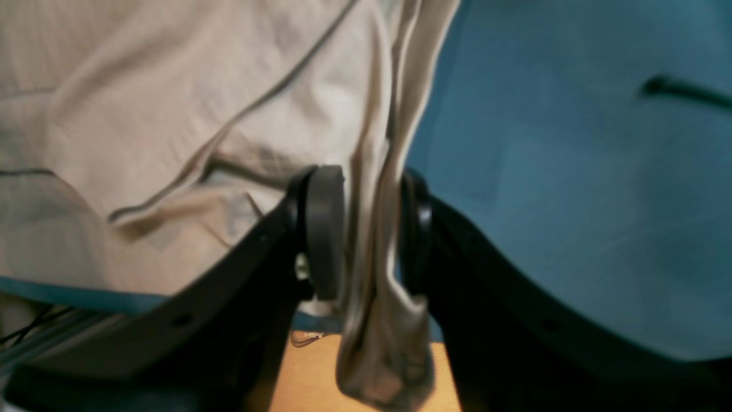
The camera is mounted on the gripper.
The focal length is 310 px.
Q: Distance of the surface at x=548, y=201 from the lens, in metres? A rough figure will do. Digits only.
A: 0.13
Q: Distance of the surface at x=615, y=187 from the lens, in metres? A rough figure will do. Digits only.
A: 0.12
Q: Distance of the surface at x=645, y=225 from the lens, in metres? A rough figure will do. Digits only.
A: 0.13
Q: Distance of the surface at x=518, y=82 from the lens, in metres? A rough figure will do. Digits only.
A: 0.12
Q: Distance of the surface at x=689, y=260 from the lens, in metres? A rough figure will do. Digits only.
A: 0.13
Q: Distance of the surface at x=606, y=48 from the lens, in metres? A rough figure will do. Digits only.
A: 0.12
